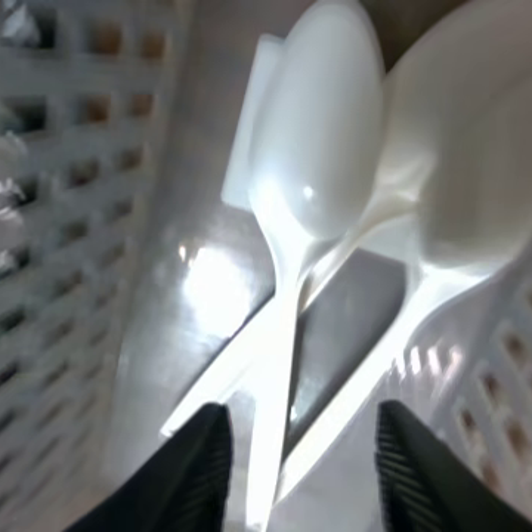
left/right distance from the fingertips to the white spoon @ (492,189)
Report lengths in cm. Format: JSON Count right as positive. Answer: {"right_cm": 5}
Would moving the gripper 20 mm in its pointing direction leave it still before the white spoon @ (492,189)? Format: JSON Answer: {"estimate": true}
